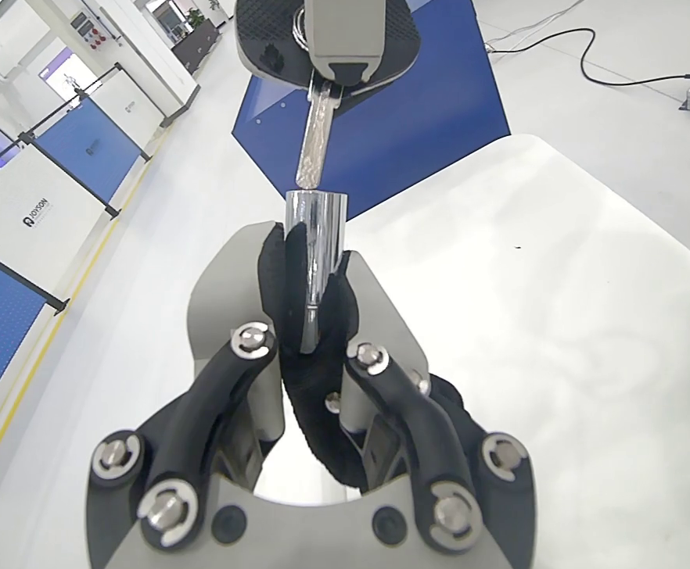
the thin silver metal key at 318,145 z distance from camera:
0.11 m.
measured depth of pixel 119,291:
2.61 m.
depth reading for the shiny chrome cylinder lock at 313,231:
0.11 m.
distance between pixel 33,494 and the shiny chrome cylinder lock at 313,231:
2.35 m.
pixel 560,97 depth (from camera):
1.53 m.
